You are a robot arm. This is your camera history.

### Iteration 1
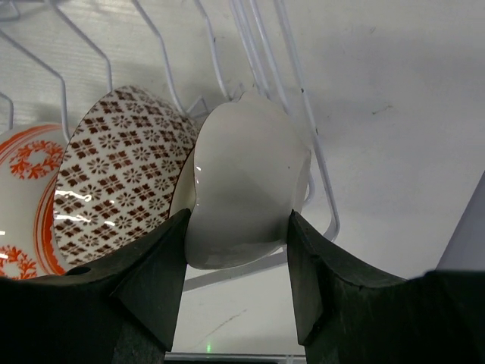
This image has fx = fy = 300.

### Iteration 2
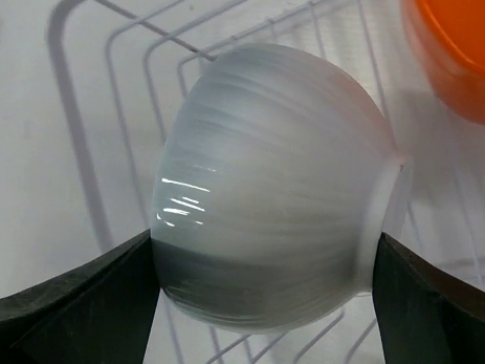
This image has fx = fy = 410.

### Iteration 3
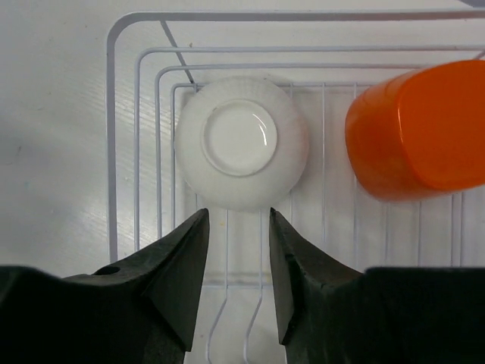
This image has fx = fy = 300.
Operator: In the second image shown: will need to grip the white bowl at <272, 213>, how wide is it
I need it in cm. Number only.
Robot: 7.4
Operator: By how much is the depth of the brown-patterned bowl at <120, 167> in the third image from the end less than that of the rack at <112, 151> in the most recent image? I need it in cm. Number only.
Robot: 6.2
